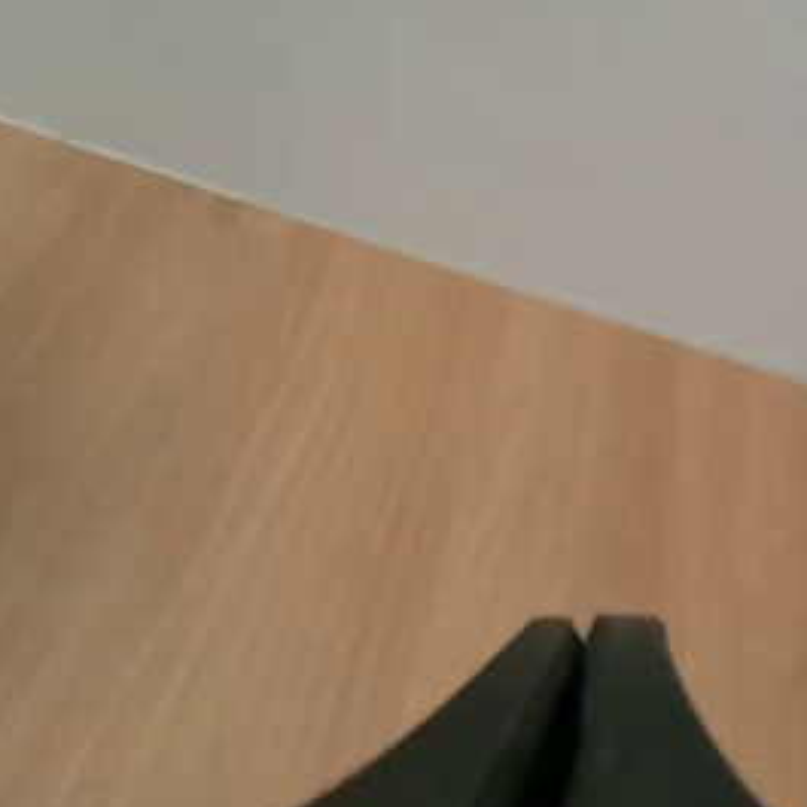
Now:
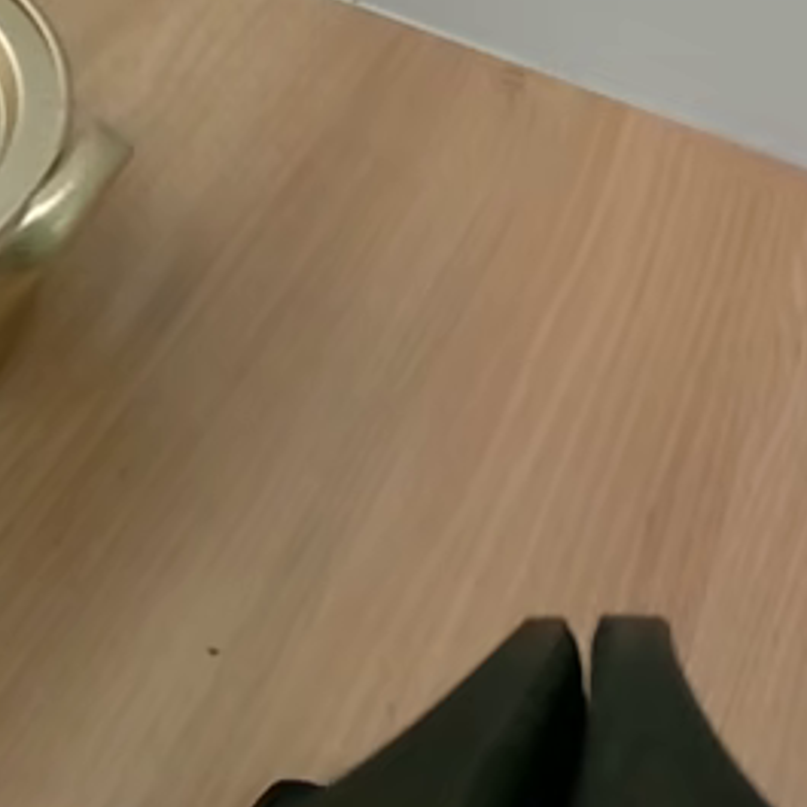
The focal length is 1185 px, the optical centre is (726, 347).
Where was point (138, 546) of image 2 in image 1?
out of view
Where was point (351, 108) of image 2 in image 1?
[62, 237]
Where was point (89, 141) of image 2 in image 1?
out of view
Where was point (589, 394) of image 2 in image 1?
[301, 490]
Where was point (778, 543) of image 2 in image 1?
[483, 614]
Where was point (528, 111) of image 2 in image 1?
[240, 239]
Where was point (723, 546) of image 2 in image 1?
[431, 619]
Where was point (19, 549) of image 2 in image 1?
out of view
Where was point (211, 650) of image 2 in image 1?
out of view
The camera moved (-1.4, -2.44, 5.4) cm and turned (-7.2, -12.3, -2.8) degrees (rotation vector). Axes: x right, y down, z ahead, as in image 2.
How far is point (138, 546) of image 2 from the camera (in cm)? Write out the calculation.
In image 1: out of view, so can't triangulate
Depth by eye ≈ 32.2 cm
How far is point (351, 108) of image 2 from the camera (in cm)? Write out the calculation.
In image 1: (62, 237)
Lens distortion: small
With the camera's turn undone = (62, 237) rotated by (7.2, 12.3, 2.8) degrees = (364, 76)
Disparity in y = 76 - 108 = -32 px
Pixels from centre = 76 - 347 = -271 px
Depth = (focal length · move down - pixels from centre · move ahead) / disparity = (1185 · (-2.44) - (-271) · 5.4) / (-32) = (-2891.4 - (-1463.4)) / (-32) = -1428 / (-32) = 44.6 cm
